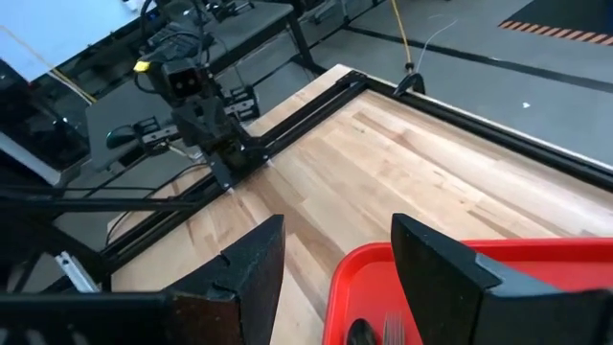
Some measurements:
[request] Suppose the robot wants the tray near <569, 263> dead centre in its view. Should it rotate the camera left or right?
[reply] right
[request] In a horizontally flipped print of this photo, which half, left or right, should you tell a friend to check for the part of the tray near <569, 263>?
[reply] left
